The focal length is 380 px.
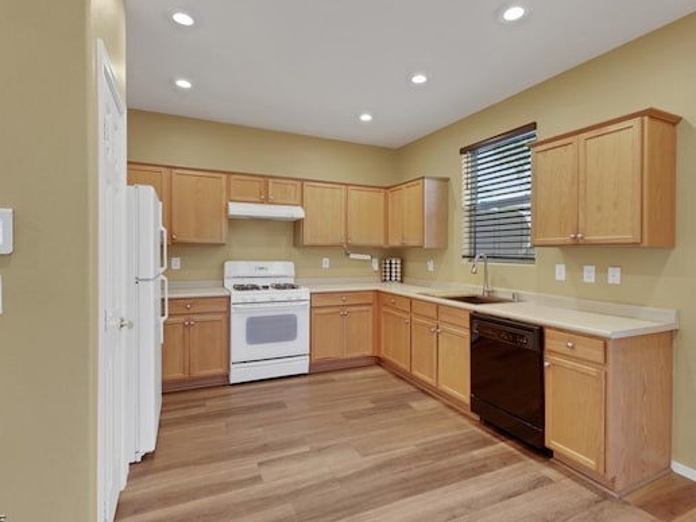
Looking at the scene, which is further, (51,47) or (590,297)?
(590,297)

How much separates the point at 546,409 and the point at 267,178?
136 inches

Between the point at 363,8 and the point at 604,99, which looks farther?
the point at 604,99

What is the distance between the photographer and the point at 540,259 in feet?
10.2

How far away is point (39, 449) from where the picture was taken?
4.33 ft

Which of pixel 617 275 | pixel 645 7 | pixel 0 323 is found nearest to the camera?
pixel 0 323

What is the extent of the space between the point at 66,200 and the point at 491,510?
2351 mm

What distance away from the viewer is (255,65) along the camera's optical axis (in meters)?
2.94

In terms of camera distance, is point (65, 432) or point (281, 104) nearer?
point (65, 432)

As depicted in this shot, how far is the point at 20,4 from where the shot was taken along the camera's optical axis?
1.26m

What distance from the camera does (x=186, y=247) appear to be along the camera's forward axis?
420 cm

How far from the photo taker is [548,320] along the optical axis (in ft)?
7.86

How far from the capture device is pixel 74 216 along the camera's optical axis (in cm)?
133

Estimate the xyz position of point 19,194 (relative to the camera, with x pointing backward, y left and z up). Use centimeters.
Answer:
(-128, 107, 22)

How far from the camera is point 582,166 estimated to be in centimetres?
246

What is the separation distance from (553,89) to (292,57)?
209cm

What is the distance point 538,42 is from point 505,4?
53cm

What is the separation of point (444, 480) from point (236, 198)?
326 centimetres

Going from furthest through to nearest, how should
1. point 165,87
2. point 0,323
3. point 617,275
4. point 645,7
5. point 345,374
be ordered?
point 345,374
point 165,87
point 617,275
point 645,7
point 0,323

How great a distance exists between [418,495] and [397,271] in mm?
3194

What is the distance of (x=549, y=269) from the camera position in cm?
304

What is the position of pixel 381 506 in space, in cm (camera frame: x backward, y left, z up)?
(-203, -18, -128)

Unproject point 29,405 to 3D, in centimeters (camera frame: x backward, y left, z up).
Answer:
(-131, 105, -47)
